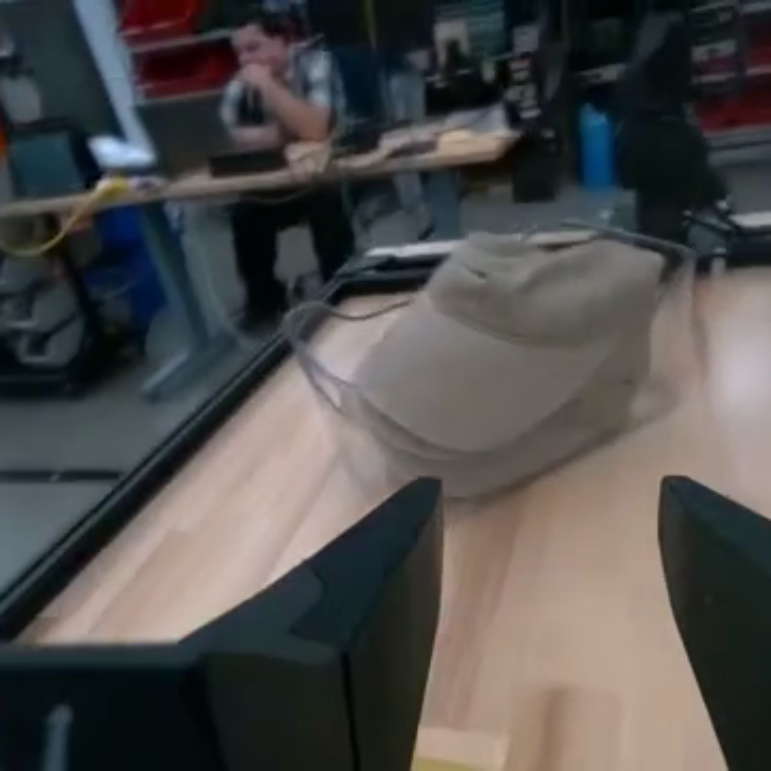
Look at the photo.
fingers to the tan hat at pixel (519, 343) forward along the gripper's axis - 31.4cm
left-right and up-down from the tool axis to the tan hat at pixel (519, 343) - 0.6cm to the right, 6.2cm down
